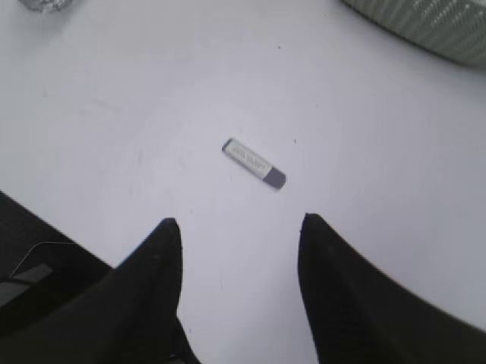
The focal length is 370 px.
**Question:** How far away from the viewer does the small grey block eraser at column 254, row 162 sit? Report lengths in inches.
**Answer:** 13.1 inches.

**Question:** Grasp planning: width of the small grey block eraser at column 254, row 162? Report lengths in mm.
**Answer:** 17 millimetres.

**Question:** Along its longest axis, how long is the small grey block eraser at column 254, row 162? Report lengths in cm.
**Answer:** 6.6 centimetres.

